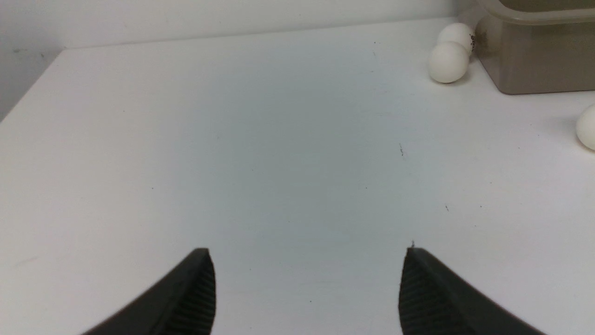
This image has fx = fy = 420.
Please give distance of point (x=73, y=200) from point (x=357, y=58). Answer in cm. The distance is about 32.7cm.
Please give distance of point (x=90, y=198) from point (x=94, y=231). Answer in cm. The distance is about 3.9cm.
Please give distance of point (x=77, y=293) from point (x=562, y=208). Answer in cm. The distance is about 33.7cm.
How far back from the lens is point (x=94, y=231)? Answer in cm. It's about 31.4cm away.
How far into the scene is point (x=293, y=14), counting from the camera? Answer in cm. It's roughly 54.0cm from the lens.
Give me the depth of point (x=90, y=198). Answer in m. It's 0.340m away.
